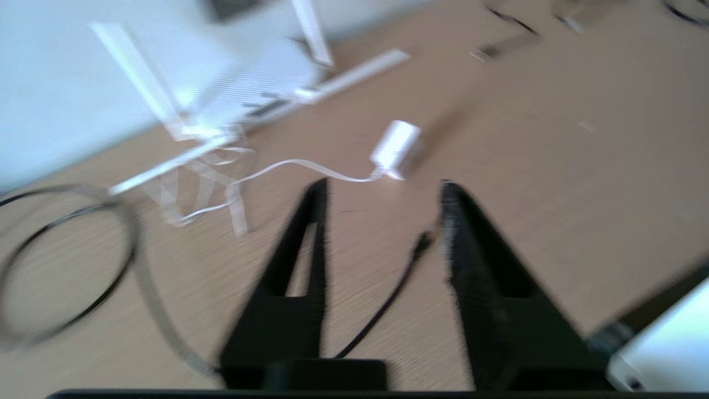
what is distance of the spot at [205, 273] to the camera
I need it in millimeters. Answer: About 420 mm from the camera.
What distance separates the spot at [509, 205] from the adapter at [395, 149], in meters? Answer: They're about 0.139 m apart.
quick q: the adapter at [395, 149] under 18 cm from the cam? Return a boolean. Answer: False
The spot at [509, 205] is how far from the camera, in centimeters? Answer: Roughly 39.6 cm.
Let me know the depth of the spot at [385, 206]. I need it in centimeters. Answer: 42.2 cm or so.
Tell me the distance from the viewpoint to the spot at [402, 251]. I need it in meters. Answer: Roughly 0.392 m from the viewpoint.
